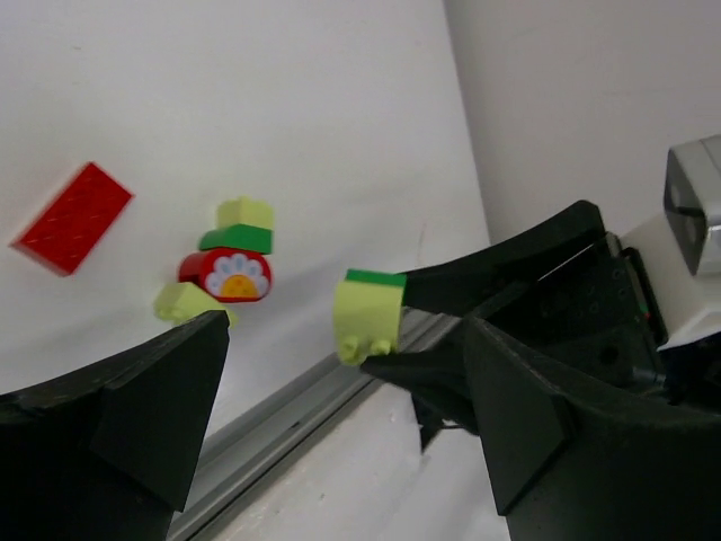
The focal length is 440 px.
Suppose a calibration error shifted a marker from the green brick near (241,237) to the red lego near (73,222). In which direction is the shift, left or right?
left

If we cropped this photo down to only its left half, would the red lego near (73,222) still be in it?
yes

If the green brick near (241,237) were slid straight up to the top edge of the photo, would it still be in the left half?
yes

